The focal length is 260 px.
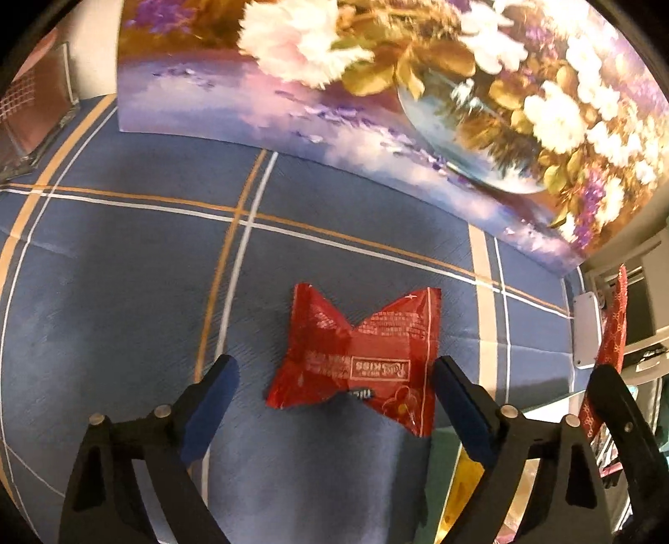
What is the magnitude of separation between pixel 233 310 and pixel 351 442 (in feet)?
0.34

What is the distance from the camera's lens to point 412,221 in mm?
198

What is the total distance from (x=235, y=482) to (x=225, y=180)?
19.1 centimetres

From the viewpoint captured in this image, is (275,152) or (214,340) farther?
(275,152)

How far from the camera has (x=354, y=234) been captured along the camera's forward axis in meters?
0.17

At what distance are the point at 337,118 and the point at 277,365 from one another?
0.17 m

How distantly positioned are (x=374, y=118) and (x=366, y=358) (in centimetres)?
15.5

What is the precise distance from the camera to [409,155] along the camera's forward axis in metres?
0.17

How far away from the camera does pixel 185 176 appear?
0.486 feet

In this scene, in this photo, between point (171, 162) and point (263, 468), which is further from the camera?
point (171, 162)

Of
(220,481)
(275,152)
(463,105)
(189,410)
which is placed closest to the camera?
(189,410)

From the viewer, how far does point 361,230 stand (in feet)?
0.58

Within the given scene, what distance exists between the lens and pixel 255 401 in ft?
0.40

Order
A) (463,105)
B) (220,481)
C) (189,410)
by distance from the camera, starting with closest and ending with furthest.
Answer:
(189,410), (220,481), (463,105)

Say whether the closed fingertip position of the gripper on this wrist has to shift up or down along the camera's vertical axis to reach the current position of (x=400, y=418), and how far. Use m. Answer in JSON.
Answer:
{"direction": "down", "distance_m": 0.024}

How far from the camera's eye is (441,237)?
0.670 ft

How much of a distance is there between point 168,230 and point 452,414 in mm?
181

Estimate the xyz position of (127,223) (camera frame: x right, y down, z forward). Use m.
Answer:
(-0.136, -0.042, 0.125)

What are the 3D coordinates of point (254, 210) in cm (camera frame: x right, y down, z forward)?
(-5.2, -5.0, 15.7)

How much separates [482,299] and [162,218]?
0.26 metres

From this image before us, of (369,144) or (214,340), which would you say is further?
(369,144)

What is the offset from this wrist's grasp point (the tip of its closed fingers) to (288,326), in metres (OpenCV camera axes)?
(-0.025, -0.013, 0.011)

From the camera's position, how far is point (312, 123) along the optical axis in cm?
15.6

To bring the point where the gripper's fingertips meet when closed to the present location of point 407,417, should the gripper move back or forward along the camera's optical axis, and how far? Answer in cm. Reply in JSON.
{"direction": "back", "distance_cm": 3.0}

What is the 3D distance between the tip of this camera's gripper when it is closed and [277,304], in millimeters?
42

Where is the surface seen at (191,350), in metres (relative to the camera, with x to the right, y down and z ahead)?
(-0.076, 0.034, 0.120)

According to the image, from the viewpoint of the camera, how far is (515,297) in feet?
0.72
